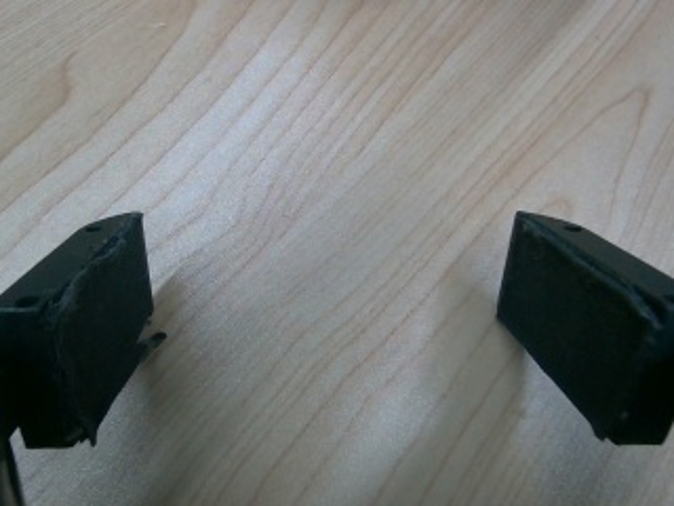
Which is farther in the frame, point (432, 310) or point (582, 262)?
point (432, 310)

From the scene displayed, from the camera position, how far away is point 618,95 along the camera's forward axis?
13.6 cm

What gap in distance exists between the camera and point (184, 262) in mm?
103

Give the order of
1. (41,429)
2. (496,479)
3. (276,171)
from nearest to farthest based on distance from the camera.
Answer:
(41,429), (496,479), (276,171)

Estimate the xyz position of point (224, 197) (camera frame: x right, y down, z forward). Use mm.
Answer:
(-28, -14, 111)

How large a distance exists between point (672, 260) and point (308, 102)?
97 mm

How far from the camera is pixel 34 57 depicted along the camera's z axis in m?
0.124

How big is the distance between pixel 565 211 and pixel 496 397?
0.166 feet

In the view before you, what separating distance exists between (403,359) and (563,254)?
0.039 m

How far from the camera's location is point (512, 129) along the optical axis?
12.7 centimetres

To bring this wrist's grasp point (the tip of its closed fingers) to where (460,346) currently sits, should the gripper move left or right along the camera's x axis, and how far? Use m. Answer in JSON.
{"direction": "right", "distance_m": 0.027}

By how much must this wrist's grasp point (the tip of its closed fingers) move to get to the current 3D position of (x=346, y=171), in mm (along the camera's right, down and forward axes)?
(3, -23, 5)

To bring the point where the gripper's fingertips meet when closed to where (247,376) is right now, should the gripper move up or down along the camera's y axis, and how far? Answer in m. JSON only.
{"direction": "down", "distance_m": 0.024}

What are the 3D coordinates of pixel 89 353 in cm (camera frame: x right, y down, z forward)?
(-3.7, 1.5, 6.5)

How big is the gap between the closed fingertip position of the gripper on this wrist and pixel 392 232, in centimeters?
1.5

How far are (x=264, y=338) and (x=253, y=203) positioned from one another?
0.034 metres

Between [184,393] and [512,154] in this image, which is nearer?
[184,393]

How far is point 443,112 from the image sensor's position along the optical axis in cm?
12.8

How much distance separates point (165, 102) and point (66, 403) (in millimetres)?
89

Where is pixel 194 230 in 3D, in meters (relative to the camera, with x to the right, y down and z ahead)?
(-0.034, -0.005, 0.106)

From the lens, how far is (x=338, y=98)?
127 mm

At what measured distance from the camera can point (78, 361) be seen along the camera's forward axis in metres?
0.062

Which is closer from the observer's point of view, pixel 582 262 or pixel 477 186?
pixel 582 262

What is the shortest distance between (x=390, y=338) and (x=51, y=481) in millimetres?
73

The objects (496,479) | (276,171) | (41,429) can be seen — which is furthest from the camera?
(276,171)

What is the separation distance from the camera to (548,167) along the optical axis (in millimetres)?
123

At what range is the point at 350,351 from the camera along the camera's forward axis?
0.322 feet
